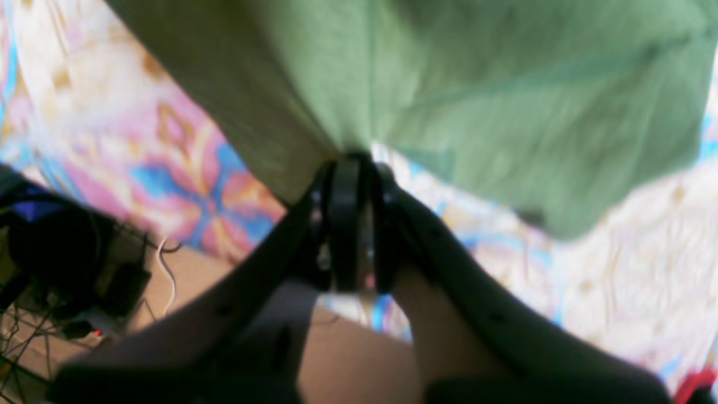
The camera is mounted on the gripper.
### Give a pixel on the patterned table, and its distance along the optical axis in centimeters.
(x=196, y=186), 11.1cm

### does the surface at (x=157, y=205) sit further than 5cm away from the lens
Yep

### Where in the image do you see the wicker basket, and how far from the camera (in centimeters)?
I don't see a wicker basket.

